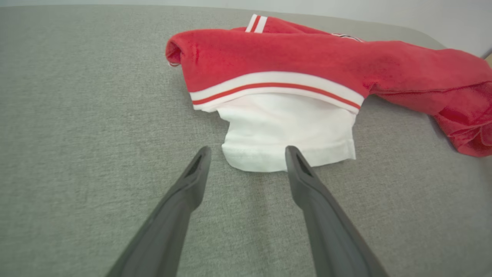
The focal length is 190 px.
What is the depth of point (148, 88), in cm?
17.2
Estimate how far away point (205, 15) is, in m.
0.285
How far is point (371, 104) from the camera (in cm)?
21.3
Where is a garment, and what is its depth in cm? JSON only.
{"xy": [286, 76], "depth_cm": 15.5}
